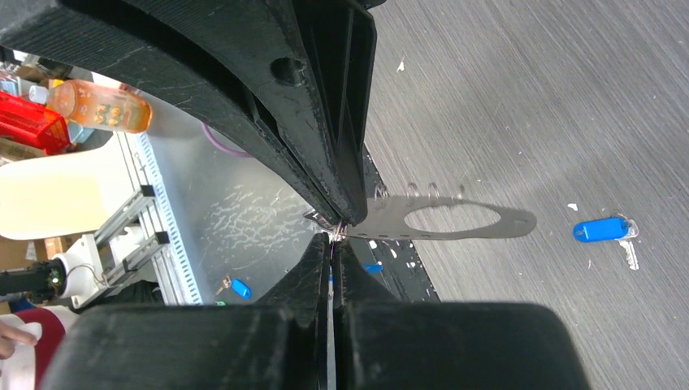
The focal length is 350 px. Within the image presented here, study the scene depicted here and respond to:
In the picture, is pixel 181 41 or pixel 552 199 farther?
pixel 552 199

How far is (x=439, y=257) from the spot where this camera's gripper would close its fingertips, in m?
0.353

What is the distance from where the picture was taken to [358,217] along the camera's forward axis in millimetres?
145

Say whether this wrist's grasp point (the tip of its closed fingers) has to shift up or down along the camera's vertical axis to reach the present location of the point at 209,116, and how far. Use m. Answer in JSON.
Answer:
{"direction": "up", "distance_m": 0.042}

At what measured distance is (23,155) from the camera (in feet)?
7.515

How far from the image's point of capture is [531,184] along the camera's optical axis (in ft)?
1.350

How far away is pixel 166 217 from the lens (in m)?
0.769

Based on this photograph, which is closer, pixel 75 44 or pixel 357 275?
pixel 75 44

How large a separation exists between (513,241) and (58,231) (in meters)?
1.753

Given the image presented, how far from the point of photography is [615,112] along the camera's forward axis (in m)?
0.370

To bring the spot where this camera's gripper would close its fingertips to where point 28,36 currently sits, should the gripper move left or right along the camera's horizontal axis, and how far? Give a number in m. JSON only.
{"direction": "left", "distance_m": 0.055}

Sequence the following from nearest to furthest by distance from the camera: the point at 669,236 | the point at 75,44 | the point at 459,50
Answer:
1. the point at 75,44
2. the point at 669,236
3. the point at 459,50

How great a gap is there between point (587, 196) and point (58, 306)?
1.123m

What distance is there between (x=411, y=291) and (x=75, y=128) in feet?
9.252

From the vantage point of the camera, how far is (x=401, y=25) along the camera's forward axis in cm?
48.8

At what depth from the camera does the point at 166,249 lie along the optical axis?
772 mm

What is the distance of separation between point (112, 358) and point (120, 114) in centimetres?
84.4

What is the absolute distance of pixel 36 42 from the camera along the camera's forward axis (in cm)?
6.6

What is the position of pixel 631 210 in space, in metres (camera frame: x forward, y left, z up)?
(0.365, -0.306, -0.011)

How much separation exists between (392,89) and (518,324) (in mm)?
497

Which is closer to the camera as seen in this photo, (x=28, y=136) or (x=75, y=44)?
(x=75, y=44)

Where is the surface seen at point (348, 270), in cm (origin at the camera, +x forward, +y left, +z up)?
(10.0, -0.2, -2.0)

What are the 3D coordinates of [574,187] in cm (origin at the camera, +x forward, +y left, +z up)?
(39.0, -26.3, 1.4)

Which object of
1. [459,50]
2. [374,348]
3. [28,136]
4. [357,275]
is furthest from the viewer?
[28,136]

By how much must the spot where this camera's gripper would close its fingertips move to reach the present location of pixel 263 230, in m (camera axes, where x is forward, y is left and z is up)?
(0.474, 0.133, -0.037)

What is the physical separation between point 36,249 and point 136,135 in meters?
2.097

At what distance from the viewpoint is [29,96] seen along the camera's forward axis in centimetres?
246.5
